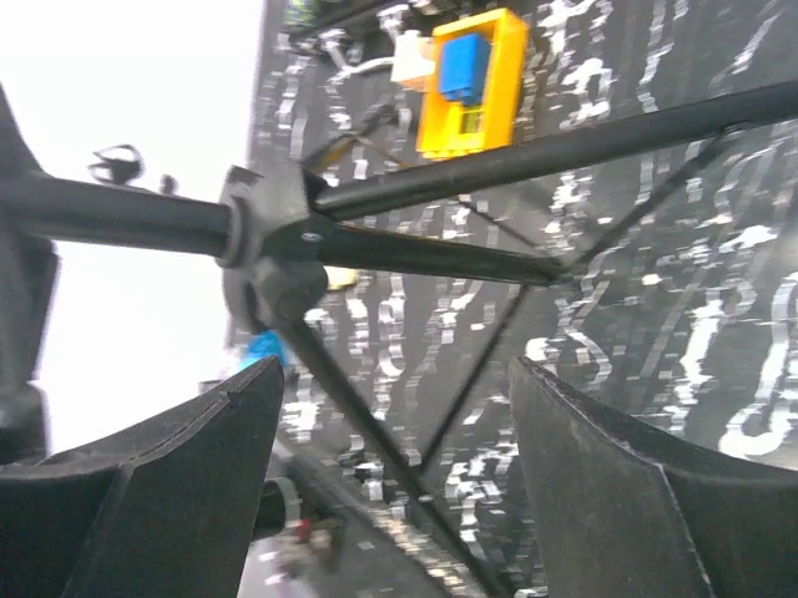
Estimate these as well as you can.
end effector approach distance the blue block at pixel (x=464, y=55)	29.4 centimetres
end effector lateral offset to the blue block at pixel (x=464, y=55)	right by 4.9 centimetres
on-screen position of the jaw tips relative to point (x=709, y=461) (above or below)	above
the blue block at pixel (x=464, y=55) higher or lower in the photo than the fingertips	higher
